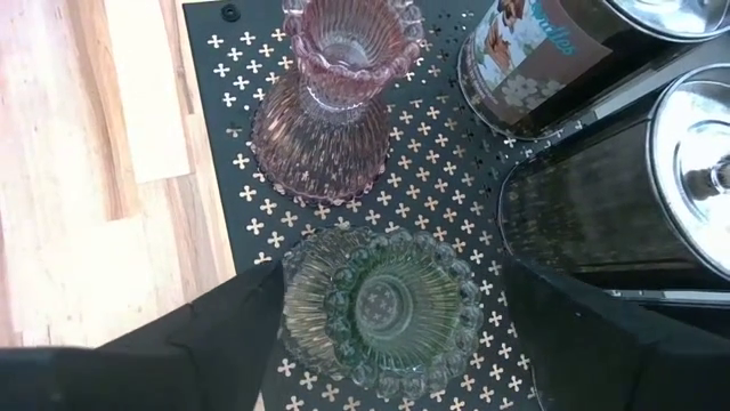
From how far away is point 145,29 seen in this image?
12.62 inches

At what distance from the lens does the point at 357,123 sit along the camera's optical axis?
5.62 inches

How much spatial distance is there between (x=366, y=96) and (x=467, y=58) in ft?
0.355

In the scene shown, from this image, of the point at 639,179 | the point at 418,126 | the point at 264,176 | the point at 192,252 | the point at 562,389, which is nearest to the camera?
the point at 562,389

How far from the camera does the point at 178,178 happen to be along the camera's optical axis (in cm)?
30.2

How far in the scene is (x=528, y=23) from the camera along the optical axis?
0.149 meters

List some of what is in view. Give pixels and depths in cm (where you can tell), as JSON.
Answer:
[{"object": "olive-green glass holder", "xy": [376, 303]}, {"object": "pink glass holder", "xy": [325, 114]}, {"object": "labelled can", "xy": [548, 57], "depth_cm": 15.1}]

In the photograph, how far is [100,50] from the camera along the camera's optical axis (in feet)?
1.017

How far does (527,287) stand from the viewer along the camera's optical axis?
93mm

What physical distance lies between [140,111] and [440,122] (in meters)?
0.252

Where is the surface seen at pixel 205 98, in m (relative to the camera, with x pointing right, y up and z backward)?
(-0.076, 0.053, -0.180)

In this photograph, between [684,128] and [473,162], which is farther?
[473,162]

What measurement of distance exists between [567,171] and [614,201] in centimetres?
2.6

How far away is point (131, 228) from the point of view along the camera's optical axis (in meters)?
0.288

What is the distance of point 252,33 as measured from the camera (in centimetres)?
19.2

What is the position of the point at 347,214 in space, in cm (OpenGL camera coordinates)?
(-0.7, -0.3, -18.3)

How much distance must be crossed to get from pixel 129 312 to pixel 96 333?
0.084ft
